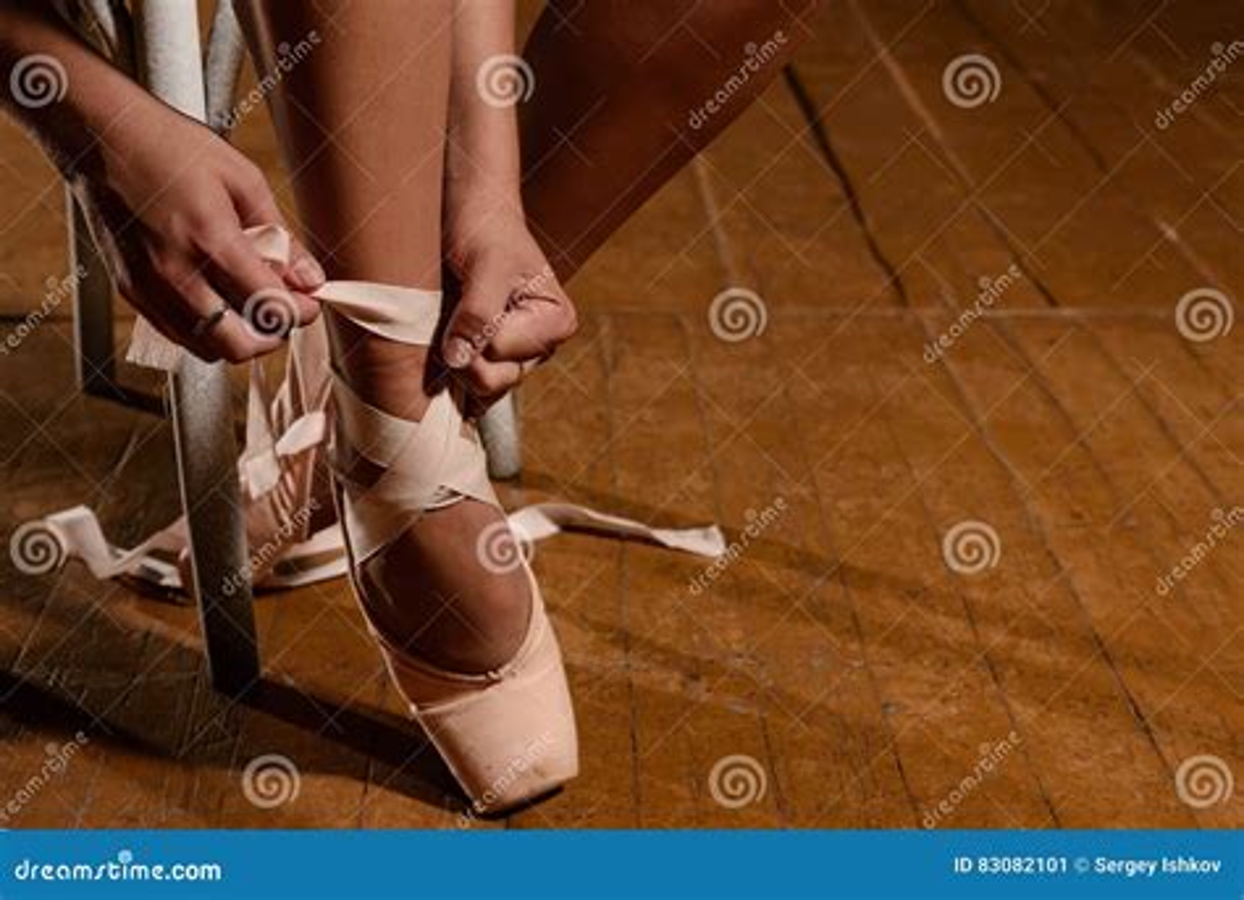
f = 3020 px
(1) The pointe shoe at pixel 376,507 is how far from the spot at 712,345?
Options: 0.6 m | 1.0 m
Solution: 0.6 m
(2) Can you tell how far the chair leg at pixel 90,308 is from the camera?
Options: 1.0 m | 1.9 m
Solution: 1.9 m
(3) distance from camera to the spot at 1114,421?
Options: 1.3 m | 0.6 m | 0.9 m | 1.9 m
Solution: 1.9 m
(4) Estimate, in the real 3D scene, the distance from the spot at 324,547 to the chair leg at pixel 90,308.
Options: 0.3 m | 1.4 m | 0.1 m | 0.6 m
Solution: 0.3 m
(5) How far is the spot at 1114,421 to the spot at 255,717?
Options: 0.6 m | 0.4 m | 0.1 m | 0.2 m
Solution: 0.6 m
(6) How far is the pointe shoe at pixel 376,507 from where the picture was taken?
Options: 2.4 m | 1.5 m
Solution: 1.5 m
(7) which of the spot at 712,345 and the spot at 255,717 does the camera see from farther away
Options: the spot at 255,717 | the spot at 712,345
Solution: the spot at 712,345
